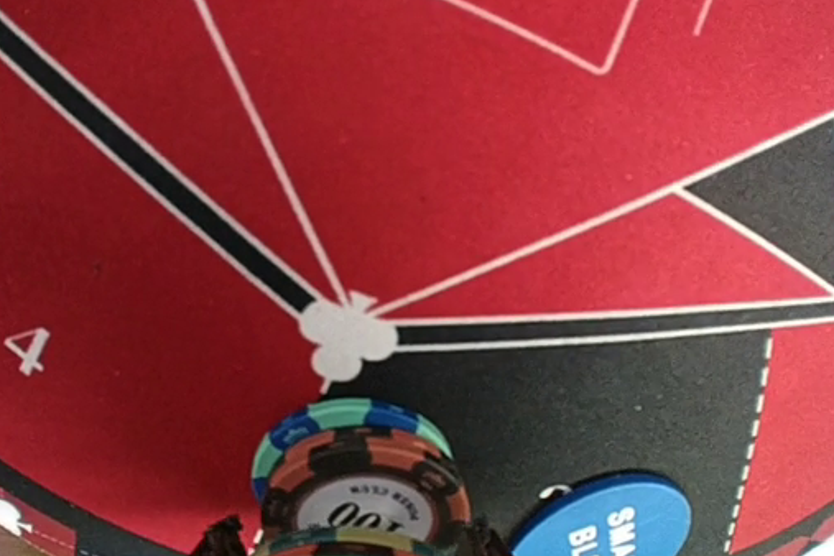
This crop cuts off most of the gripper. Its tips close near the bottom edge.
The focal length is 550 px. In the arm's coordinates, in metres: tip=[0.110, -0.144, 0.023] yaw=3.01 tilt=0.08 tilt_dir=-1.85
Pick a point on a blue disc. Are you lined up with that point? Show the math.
Blue disc: pixel (611, 535)
Where the gripper would land: (351, 499)
Gap right in the picture ~ 0.060 m
Gap up in the picture ~ -0.014 m
Picture right, in the arm's axes = (cos(yaw), sin(yaw)) = (cos(3.01), sin(3.01)) = (-0.991, 0.131)
Picture up, in the arm's axes = (-sin(yaw), cos(yaw)) = (-0.131, -0.991)
Move = gap right * picture right + gap up * picture up = 0.060 * (-0.991, 0.131) + (-0.014) * (-0.131, -0.991) = (-0.058, 0.022) m
Target = tip + move = (0.110, -0.144) + (-0.058, 0.022) = (0.052, -0.122) m
Distance to move = sqrt((-0.058)**2 + 0.022**2) = 0.062 m
Lined up (within 0.02 m)? 0.062 >= 0.02, so no
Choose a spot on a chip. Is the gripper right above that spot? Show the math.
Chip: pixel (361, 481)
Where the gripper would land: (351, 499)
Gap right in the picture ~ 0.002 m
Gap up in the picture ~ 0.015 m
Picture right, in the arm's axes = (cos(yaw), sin(yaw)) = (cos(3.01), sin(3.01)) = (-0.991, 0.131)
Picture up, in the arm's axes = (-sin(yaw), cos(yaw)) = (-0.131, -0.991)
Move = gap right * picture right + gap up * picture up = 0.002 * (-0.991, 0.131) + 0.015 * (-0.131, -0.991) = (-0.004, -0.015) m
Target = tip + move = (0.110, -0.144) + (-0.004, -0.015) = (0.106, -0.159) m
Distance to move = sqrt((-0.004)**2 + (-0.015)**2) = 0.016 m
Lined up (within 0.02 m)? 0.016 < 0.02, so yes
